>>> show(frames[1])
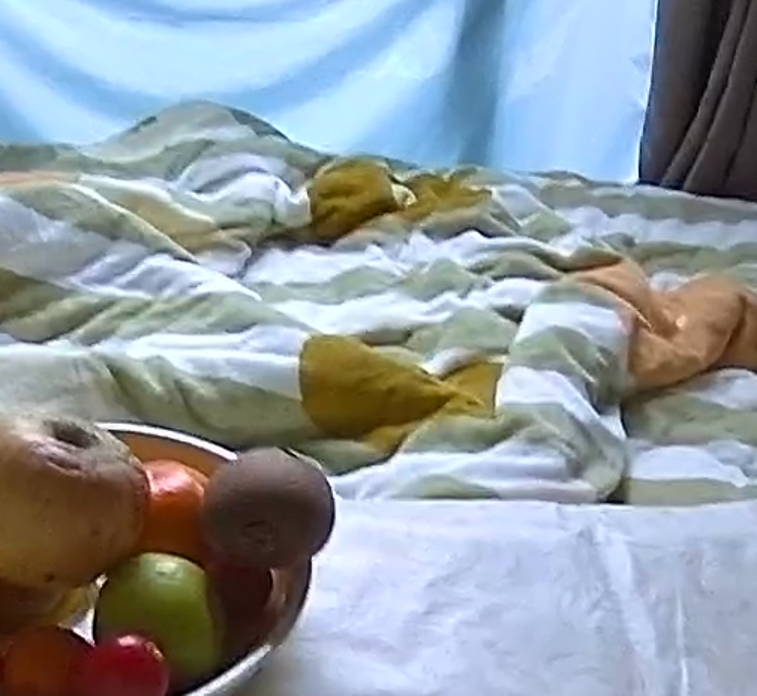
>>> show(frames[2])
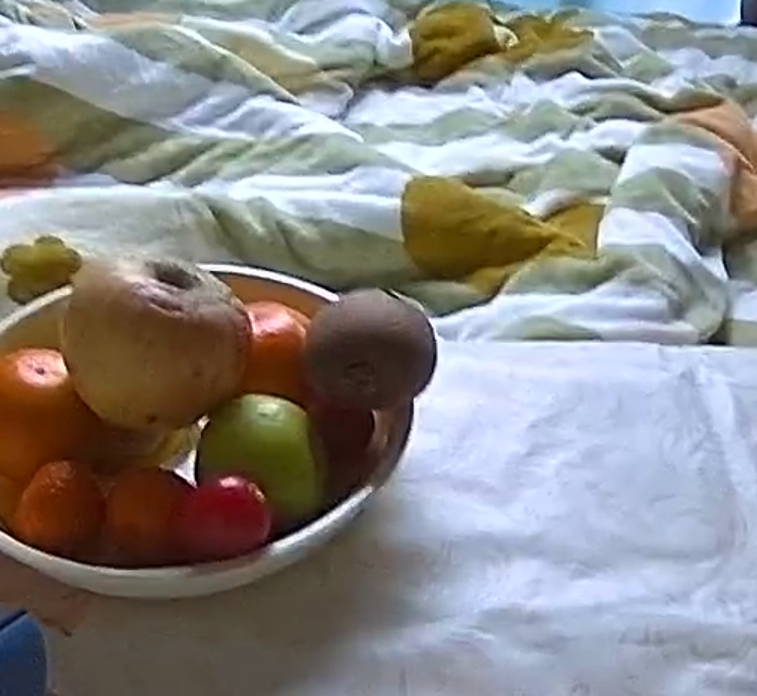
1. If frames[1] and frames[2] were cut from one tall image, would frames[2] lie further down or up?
Down.
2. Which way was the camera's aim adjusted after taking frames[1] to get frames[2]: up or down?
Down.
